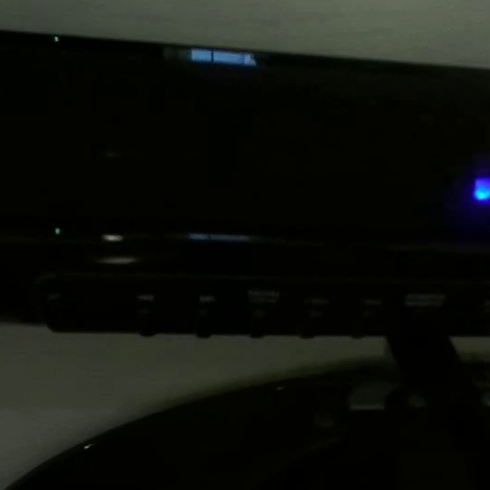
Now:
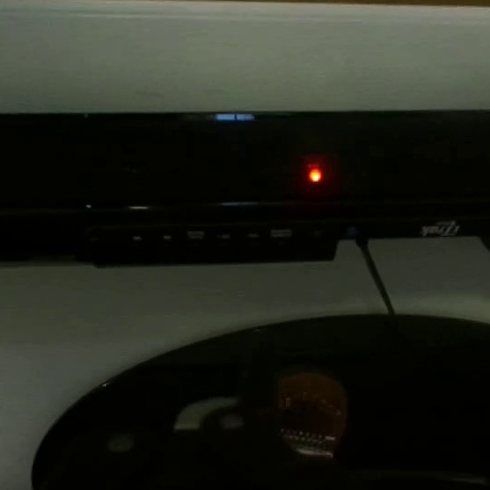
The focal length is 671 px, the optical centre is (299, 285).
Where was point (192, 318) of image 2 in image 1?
[225, 358]
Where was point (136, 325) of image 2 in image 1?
[135, 365]
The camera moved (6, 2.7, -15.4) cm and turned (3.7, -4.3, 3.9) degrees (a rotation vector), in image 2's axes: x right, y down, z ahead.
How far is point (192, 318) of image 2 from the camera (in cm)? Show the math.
Same point in image 1: (225, 358)
Lens distortion: small
Corrected for the turn = (225, 358) rotated by (-3.7, 4.3, -3.9) degrees = (282, 405)
Shift in x = 282 - 192 = 90 px
Pixels from centre = 282 - 299 = -17 px
Depth = (focal length * move right - pixels from centre * move ahead) / shift = (671 * 6 - (-17) * (-15.4)) / 90 = (4026 - 261.8) / 90 = 3764.2 / 90 = 41.8 cm
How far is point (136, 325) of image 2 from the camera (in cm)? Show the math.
Same point in image 1: (135, 365)
Lens distortion: small
Corrected for the turn = (135, 365) rotated by (-3.7, 4.3, -3.9) degrees = (193, 417)
Shift in y = 417 - 325 = 92 px
Pixels from centre = 417 - 285 = 132 px
Depth = (focal length * move down - pixels from centre * move ahead) / shift = (671 * 2.7 - 132 * (-15.4)) / 92 = (1811.7 - (-2032.8)) / 92 = 3844.5 / 92 = 41.8 cm
